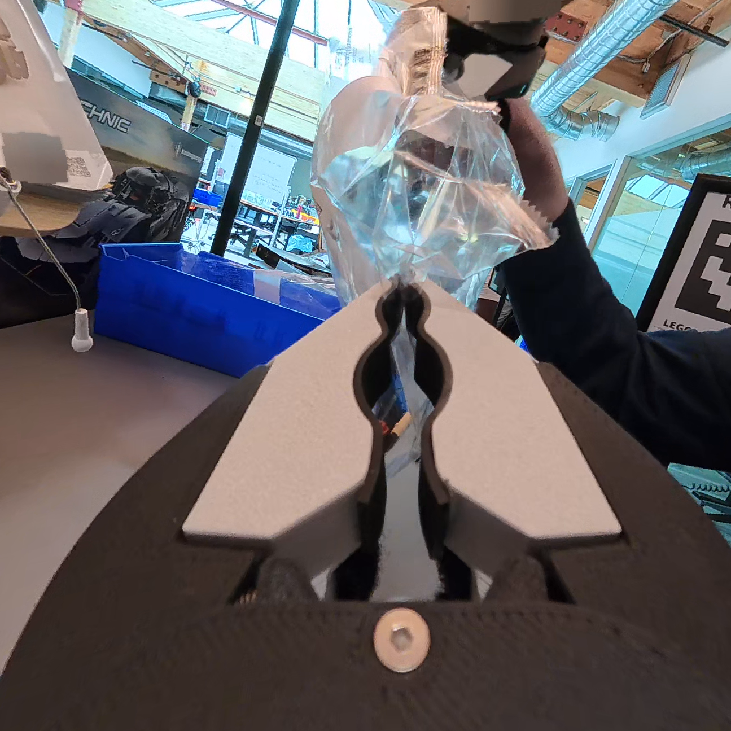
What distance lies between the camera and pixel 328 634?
2.10 inches

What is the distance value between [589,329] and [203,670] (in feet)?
1.371

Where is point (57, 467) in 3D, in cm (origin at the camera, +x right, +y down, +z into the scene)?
(-19.8, 6.3, 32.7)

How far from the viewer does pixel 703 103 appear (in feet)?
9.212

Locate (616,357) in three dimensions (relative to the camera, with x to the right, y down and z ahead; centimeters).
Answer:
(24.1, -1.0, 41.0)

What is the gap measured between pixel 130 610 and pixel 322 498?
0.026 metres

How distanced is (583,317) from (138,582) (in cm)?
40.8

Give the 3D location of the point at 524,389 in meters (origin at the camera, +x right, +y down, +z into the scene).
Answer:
(0.032, 0.004, 0.087)

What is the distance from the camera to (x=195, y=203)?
12.772ft

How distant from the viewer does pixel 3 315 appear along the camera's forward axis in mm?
490

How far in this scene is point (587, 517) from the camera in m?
0.065

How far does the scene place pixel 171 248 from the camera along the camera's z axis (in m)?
0.678

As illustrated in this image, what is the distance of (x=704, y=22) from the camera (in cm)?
299.0

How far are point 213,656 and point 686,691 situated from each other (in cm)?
4.8

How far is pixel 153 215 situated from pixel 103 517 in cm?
68.7

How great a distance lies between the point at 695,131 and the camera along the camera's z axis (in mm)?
2818

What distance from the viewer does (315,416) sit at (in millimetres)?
85
